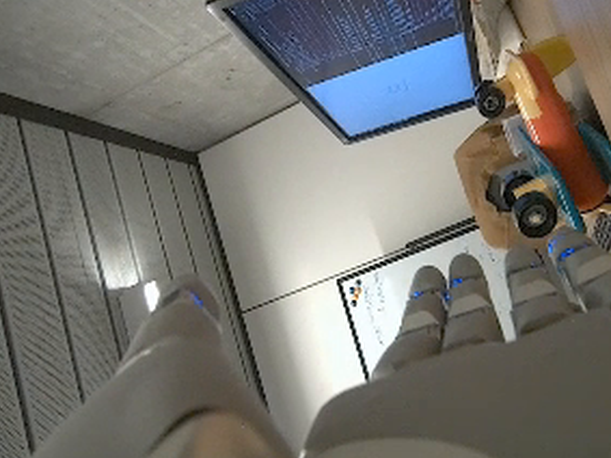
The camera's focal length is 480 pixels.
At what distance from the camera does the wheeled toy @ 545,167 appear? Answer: 646mm.
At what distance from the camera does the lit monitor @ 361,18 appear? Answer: 794mm.
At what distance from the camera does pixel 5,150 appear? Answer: 1731mm.
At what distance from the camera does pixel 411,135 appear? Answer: 2376mm.
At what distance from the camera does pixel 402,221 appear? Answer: 2363mm.
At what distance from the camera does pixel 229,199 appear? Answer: 2747mm.
